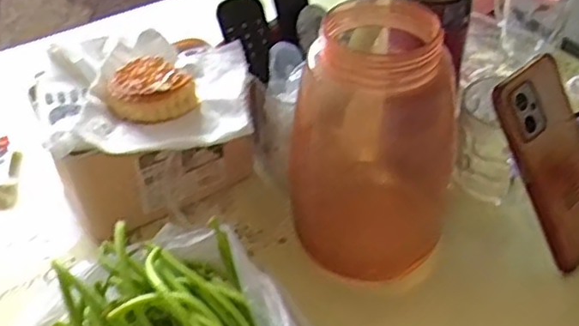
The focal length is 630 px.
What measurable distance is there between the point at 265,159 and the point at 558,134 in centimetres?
24.6

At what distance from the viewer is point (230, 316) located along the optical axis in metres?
0.406

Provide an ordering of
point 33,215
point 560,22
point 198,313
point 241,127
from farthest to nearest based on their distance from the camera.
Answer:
1. point 560,22
2. point 33,215
3. point 241,127
4. point 198,313

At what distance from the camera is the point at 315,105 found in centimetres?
42.3

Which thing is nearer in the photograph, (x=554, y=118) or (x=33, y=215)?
(x=554, y=118)

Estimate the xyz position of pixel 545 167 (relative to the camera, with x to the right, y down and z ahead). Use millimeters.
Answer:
(194, 4, 473)

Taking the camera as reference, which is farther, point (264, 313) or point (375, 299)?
point (375, 299)

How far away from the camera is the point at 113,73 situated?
0.526 metres

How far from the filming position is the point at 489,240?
0.531 metres

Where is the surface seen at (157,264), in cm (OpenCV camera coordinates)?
(-8.7, 6.7, 42.1)

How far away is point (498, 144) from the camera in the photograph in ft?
1.671

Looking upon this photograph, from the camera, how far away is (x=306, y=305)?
55.2 cm

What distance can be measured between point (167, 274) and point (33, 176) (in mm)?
255

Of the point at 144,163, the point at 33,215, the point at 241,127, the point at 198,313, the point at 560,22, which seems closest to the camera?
the point at 198,313

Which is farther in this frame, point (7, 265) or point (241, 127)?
point (7, 265)

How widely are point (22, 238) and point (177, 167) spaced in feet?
0.480

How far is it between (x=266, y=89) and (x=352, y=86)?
14.3 cm

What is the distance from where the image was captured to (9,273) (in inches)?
20.59

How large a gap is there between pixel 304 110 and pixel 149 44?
0.200 metres

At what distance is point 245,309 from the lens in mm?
411

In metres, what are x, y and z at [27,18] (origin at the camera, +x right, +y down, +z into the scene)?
(-0.476, -0.263, 1.177)

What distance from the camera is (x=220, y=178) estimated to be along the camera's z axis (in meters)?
0.566
